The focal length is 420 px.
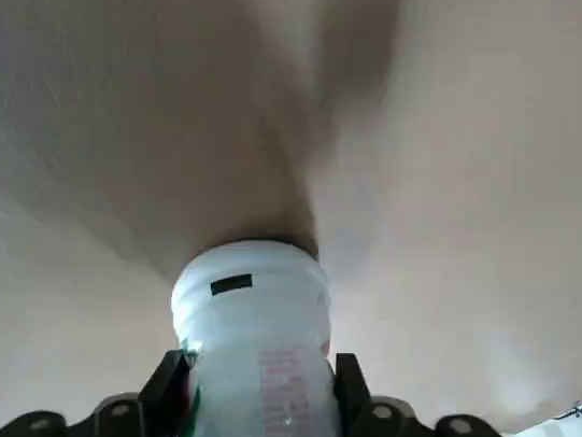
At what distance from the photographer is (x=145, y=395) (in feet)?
0.369

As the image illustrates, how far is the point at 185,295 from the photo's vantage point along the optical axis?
15.2cm

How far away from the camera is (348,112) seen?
0.111m

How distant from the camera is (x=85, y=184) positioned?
117 mm

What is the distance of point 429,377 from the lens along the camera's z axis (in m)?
0.354

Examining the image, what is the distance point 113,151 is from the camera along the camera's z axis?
0.109m

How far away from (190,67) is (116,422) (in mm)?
86

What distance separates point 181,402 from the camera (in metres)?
0.128

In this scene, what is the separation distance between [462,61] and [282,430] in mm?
108

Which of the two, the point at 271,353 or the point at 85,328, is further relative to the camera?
the point at 85,328

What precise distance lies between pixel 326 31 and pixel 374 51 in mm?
13

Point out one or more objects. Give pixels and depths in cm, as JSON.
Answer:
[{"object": "bottle", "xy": [257, 347], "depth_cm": 13.0}]

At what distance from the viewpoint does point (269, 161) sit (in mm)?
121

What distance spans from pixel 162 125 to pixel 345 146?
50mm

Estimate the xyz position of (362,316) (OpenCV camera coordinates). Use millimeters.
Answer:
(38, 53, 224)

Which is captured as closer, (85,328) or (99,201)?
(99,201)

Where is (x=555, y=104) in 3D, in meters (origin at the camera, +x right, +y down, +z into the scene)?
(0.075, -0.032, 0.120)

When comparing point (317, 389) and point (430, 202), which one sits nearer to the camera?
point (317, 389)
